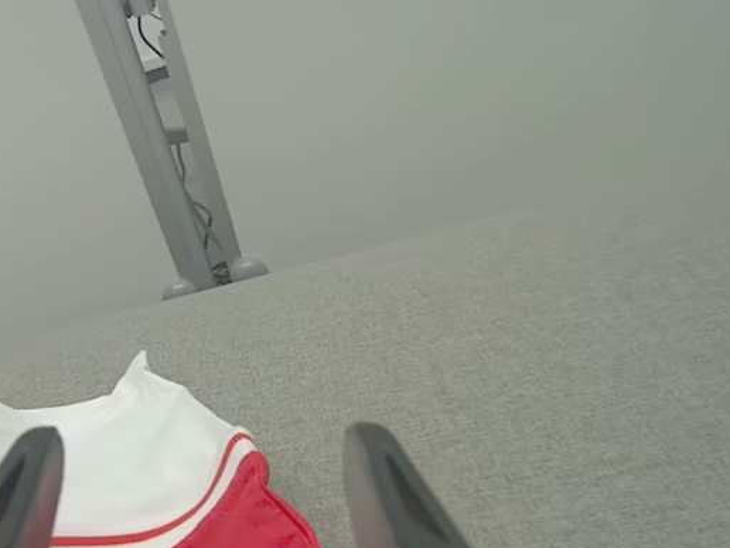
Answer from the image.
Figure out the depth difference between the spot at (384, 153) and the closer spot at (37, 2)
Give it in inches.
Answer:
5.4
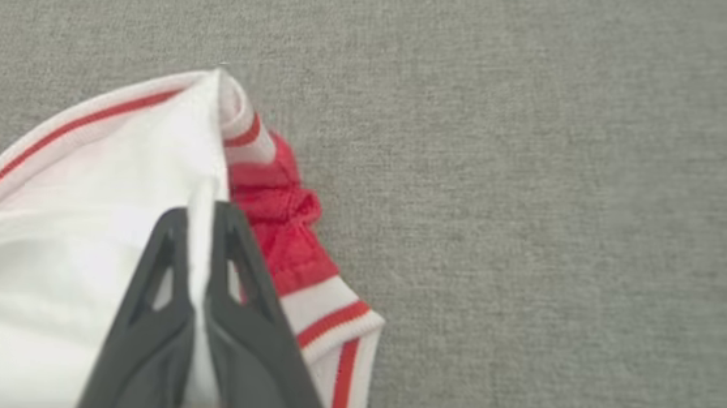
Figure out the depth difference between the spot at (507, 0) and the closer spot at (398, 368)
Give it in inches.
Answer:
2.1
